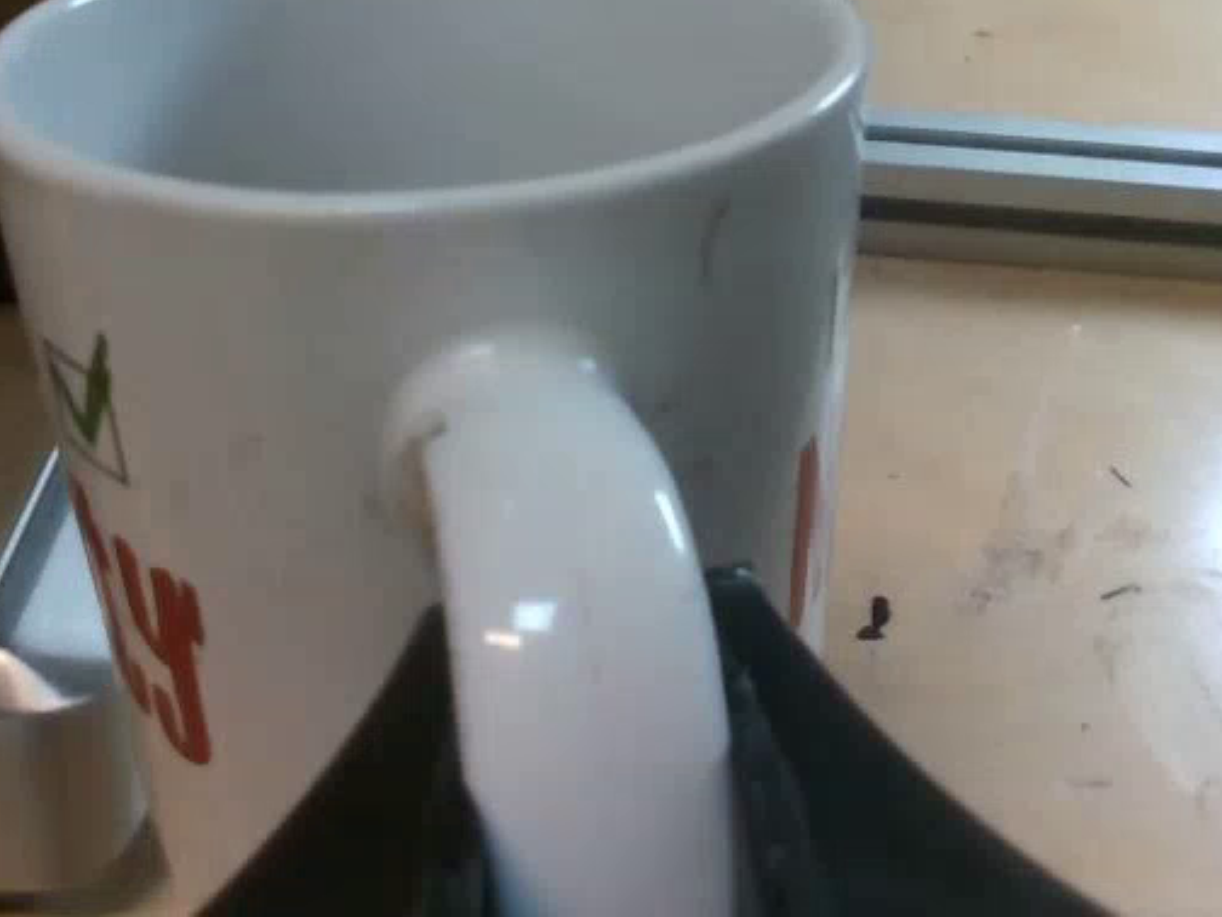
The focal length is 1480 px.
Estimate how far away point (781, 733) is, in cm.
8.6
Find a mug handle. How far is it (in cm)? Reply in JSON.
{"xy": [534, 481], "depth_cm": 9.2}
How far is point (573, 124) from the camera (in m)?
0.17
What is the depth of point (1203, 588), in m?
0.33
